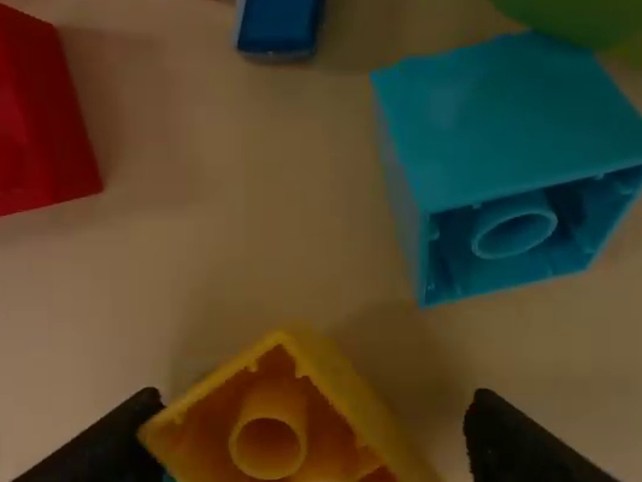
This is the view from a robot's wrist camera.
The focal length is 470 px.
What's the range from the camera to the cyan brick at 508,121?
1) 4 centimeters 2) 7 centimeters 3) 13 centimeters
2
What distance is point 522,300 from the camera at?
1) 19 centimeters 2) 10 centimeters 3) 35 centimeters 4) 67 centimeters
2
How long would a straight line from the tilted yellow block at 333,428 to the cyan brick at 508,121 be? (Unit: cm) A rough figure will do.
6 centimeters
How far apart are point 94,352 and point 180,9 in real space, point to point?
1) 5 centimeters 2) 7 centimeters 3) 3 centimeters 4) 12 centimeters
2
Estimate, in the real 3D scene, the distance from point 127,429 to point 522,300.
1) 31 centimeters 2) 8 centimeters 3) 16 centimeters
2
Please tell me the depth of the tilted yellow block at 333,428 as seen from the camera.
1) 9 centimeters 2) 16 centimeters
1
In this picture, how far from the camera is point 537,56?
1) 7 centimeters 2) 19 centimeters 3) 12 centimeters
1
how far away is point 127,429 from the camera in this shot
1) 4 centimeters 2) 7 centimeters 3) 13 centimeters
2
